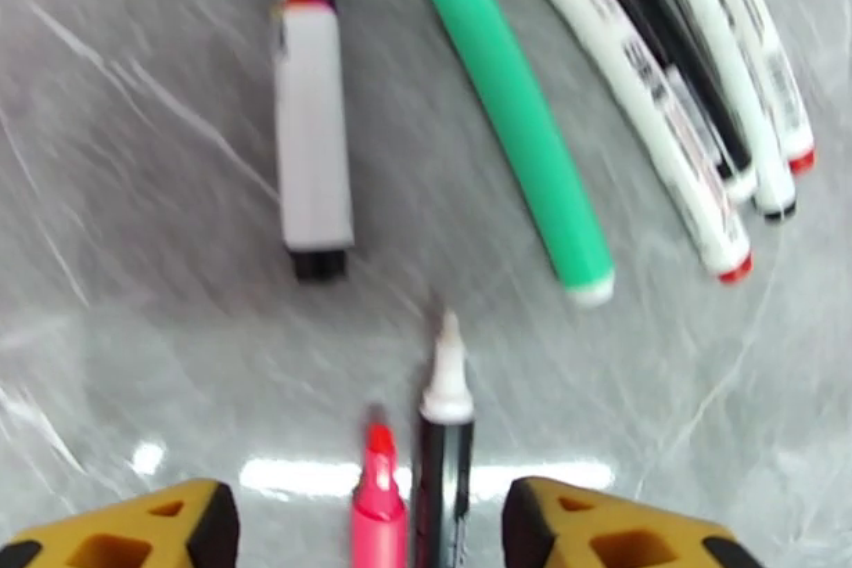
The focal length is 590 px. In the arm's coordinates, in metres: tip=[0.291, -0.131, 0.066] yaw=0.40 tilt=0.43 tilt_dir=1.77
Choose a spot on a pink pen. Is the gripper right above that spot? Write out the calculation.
Pink pen: at (378, 503)
Going straight down, the gripper lands at: (361, 385)
Offset right in the image: about 0.004 m
Offset up in the image: about -0.031 m
Image right, in the arm's axes = (cos(yaw), sin(yaw)) = (cos(0.40), sin(0.40)) = (0.921, 0.389)
Image up, in the arm's axes = (-sin(yaw), cos(yaw)) = (-0.389, 0.921)
Move = offset right * image right + offset up * image up = 0.004 * (0.921, 0.389) + (-0.031) * (-0.389, 0.921) = (0.016, -0.027) m
Goal = tip + move = (0.291, -0.131) + (0.016, -0.027) = (0.307, -0.158) m
Length of the move = sqrt(0.016^2 + (-0.027)^2) = 0.031 m
Lined up (within 0.02 m)? 0.031 >= 0.02, so no
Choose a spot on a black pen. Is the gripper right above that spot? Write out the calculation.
Black pen: at (312, 161)
Going straight down, the gripper lands at: (361, 385)
Offset right in the image: about -0.012 m
Offset up in the image: about 0.059 m
Image right, in the arm's axes = (cos(yaw), sin(yaw)) = (cos(0.40), sin(0.40)) = (0.921, 0.389)
Image up, in the arm's axes = (-sin(yaw), cos(yaw)) = (-0.389, 0.921)
Move = offset right * image right + offset up * image up = -0.012 * (0.921, 0.389) + 0.059 * (-0.389, 0.921) = (-0.034, 0.050) m
Goal = tip + move = (0.291, -0.131) + (-0.034, 0.050) = (0.257, -0.081) m
Length of the move = sqrt((-0.034)^2 + 0.050^2) = 0.060 m
Lined up (within 0.02 m)? 0.060 >= 0.02, so no
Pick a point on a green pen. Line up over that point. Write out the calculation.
Green pen: at (504, 82)
Going straight down, the gripper lands at: (361, 385)
Offset right in the image: about 0.034 m
Offset up in the image: about 0.079 m
Image right, in the arm's axes = (cos(yaw), sin(yaw)) = (cos(0.40), sin(0.40)) = (0.921, 0.389)
Image up, in the arm's axes = (-sin(yaw), cos(yaw)) = (-0.389, 0.921)
Move = offset right * image right + offset up * image up = 0.034 * (0.921, 0.389) + 0.079 * (-0.389, 0.921) = (0.001, 0.086) m
Goal = tip + move = (0.291, -0.131) + (0.001, 0.086) = (0.292, -0.045) m
Length of the move = sqrt(0.001^2 + 0.086^2) = 0.086 m
Lined up to begin with (within 0.02 m)? 0.086 >= 0.02, so no
